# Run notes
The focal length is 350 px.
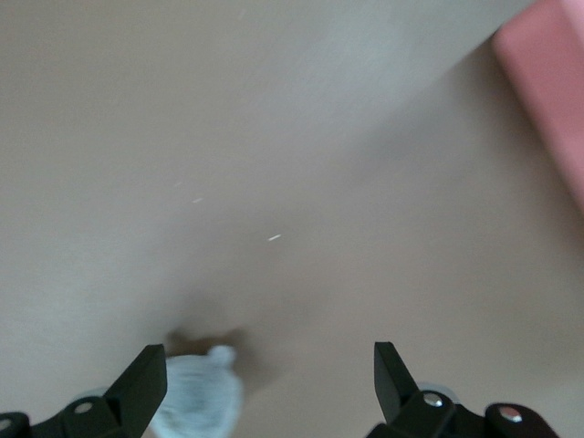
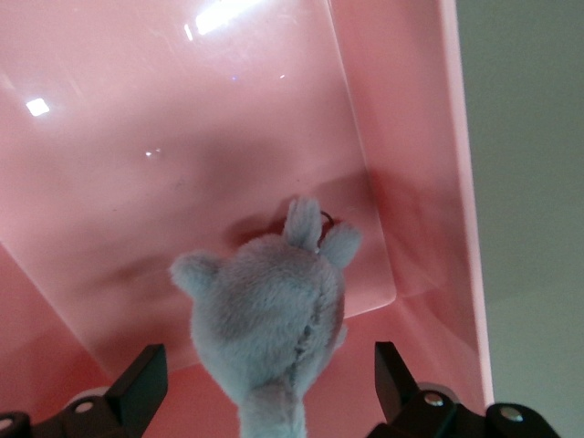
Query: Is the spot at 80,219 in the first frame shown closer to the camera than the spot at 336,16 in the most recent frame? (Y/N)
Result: N
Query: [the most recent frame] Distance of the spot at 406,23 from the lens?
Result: approx. 4.2in
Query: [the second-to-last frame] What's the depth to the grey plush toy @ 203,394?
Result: approx. 13.7in
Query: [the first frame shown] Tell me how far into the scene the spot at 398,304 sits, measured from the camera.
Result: approx. 14.9in
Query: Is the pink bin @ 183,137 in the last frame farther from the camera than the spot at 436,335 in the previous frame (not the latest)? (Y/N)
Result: N
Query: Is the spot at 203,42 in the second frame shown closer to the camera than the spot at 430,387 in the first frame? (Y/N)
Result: Y
